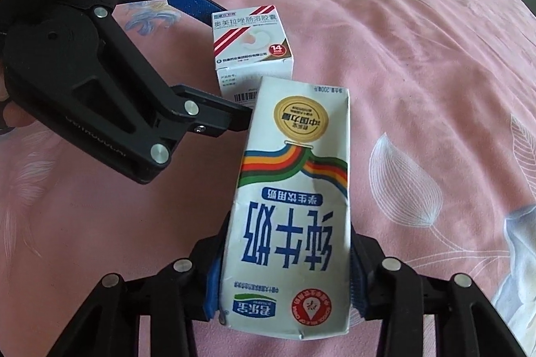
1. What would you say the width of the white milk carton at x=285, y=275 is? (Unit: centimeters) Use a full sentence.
The white milk carton at x=285, y=275 is roughly 4.5 cm across.
